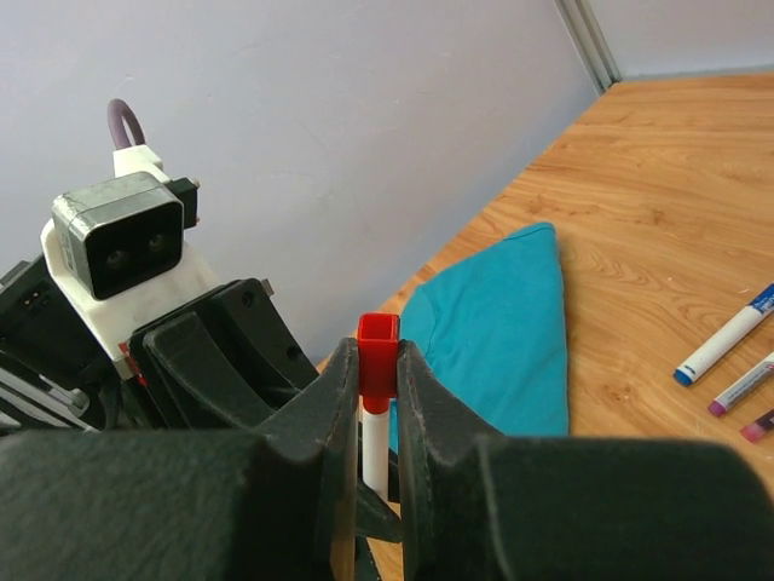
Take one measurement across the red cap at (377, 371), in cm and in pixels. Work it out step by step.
Real size ≈ 3.1 cm
Edge pixels: (377, 314), (377, 413)
Size in pixels = 413 - 314 = 99 px
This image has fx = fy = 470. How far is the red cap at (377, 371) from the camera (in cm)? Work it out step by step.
Depth = focal length · real size / size in pixels = 470 · 3.1 / 99 = 14.7 cm
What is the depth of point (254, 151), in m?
0.69
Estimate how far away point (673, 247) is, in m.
0.48
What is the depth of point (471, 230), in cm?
75.4
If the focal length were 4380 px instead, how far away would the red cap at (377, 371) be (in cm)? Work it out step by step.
Depth = focal length · real size / size in pixels = 4380 · 3.1 / 99 = 137.2 cm
